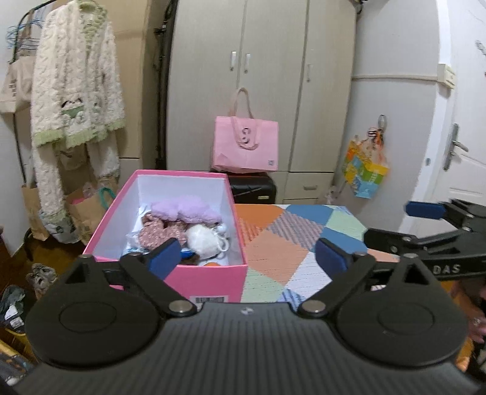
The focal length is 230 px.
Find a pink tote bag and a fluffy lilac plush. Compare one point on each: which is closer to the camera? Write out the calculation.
Pink tote bag: pixel (245, 145), depth ≈ 108.3 cm
Fluffy lilac plush: pixel (189, 209), depth ≈ 36.6 cm
Compare the depths: 36.6 < 108.3
Closer: fluffy lilac plush
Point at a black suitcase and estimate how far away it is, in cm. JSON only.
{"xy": [252, 188], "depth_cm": 106.9}
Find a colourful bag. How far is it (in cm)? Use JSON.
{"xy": [365, 166], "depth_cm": 97.5}
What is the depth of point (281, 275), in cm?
38.4
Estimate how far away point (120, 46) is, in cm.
90.7
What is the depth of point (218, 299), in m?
0.27
